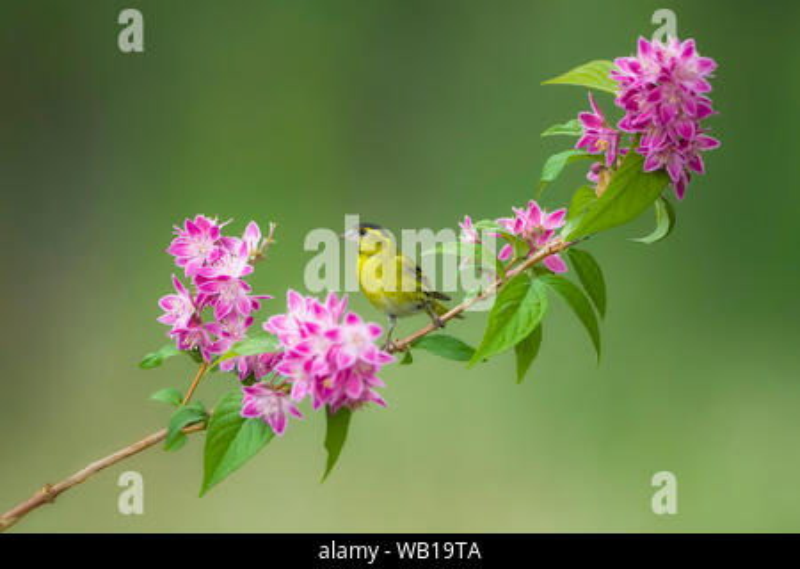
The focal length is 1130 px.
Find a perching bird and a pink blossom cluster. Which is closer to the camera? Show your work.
Perching bird: at (390, 272), depth ≈ 105.4 cm
Pink blossom cluster: at (658, 111), depth ≈ 75.8 cm
Depths: 75.8 < 105.4
Closer: pink blossom cluster
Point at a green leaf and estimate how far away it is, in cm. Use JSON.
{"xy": [621, 198], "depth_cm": 76.6}
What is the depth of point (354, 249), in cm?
113.9
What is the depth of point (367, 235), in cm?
108.8
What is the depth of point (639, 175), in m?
0.773
